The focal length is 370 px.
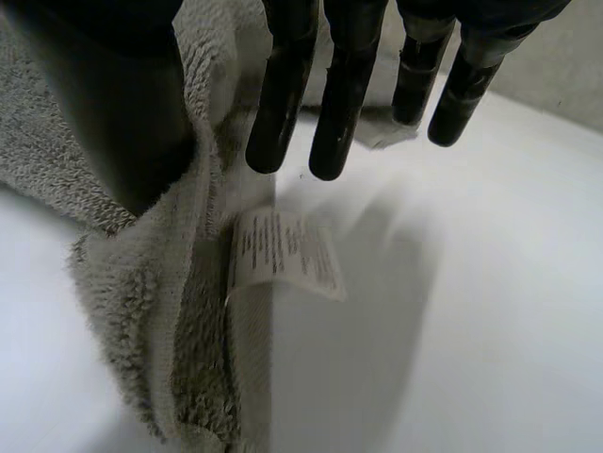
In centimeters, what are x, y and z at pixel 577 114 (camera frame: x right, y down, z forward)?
(41.4, -16.1, 54.6)

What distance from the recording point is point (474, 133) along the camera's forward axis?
0.424m

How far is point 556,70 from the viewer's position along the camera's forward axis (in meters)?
0.533

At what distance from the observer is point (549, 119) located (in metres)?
0.530

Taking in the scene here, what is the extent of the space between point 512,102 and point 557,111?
6.8cm

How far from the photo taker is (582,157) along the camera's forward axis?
17.22 inches

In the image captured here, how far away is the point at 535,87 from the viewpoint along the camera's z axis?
553 millimetres

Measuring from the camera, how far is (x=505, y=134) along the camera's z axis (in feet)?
1.456

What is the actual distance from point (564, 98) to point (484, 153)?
0.275m

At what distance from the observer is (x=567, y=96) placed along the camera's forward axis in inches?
21.31

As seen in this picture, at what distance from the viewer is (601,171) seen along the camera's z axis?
16.23 inches

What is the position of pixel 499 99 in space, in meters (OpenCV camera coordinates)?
(0.303, -0.186, 0.553)
